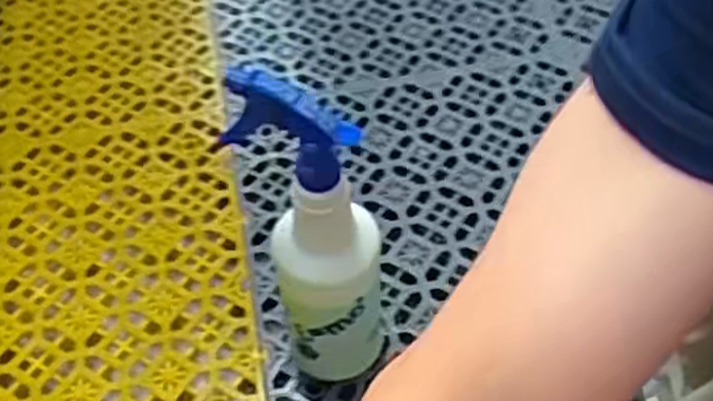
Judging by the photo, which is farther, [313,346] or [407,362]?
[313,346]

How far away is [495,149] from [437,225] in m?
0.12

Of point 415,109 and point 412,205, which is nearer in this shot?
point 412,205

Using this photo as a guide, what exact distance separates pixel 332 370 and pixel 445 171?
27.1 cm

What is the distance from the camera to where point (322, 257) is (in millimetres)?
651

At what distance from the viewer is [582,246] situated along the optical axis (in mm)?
305

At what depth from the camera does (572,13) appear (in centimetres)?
108.3

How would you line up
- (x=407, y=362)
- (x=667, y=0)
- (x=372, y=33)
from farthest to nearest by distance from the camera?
(x=372, y=33)
(x=407, y=362)
(x=667, y=0)

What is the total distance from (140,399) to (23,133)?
1.326 feet

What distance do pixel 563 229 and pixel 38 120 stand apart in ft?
2.83

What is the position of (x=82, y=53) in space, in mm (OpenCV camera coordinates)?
(-362, -194, 1152)

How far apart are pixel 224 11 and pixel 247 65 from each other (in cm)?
16.2

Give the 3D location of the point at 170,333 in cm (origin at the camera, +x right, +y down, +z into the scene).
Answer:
(-17.5, 12.5, 82.7)

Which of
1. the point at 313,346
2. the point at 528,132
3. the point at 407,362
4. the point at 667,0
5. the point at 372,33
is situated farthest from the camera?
the point at 372,33

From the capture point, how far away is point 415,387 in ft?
1.06

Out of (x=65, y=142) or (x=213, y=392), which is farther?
(x=65, y=142)

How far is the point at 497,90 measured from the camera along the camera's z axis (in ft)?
3.30

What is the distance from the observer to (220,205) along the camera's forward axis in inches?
36.29

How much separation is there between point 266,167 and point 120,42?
1.160 ft

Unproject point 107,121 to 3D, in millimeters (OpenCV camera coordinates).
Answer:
(-296, -94, 1037)

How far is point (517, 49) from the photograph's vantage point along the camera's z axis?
1051mm

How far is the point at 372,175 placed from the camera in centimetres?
93.8

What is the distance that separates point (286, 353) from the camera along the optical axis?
0.80m
